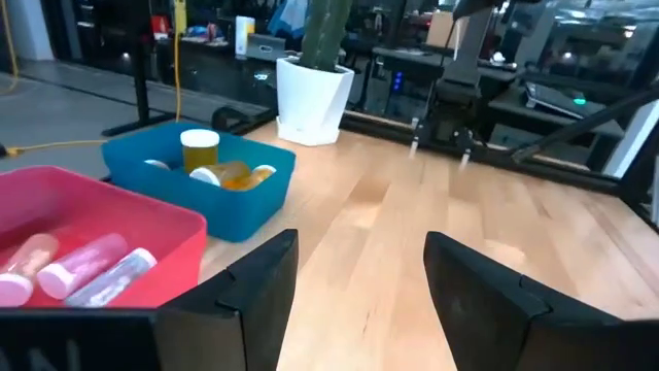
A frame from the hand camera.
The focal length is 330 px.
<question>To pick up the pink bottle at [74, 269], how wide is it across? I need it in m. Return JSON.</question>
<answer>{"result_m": 0.027}</answer>
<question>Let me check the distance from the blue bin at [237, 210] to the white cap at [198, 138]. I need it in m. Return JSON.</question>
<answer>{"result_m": 0.143}</answer>
